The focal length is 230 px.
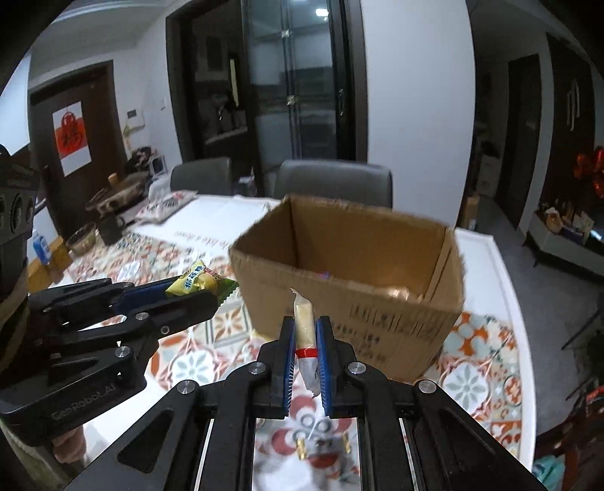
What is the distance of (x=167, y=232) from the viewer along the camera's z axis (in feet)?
2.014

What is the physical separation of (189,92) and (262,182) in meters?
1.118

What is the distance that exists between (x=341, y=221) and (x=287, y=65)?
1420 millimetres

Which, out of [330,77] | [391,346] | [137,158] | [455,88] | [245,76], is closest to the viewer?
[391,346]

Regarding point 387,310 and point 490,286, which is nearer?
point 387,310

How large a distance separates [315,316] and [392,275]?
0.163m

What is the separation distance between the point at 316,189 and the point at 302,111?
940 mm

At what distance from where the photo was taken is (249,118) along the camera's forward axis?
141.4 centimetres

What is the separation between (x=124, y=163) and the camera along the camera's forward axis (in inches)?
63.22

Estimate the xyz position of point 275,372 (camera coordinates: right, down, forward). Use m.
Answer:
(-0.011, 0.040, 0.076)

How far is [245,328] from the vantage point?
13.23 inches

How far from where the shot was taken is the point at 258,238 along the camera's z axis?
0.921 ft

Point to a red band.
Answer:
(306,353)

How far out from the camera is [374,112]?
103.0cm

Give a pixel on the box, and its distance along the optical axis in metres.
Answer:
(396, 321), 0.182 metres

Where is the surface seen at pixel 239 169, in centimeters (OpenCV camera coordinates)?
(-76.1, -104.1, 245.2)

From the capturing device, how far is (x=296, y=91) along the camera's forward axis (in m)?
1.191

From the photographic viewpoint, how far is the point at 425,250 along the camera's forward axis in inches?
11.13

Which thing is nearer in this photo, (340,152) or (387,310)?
(387,310)
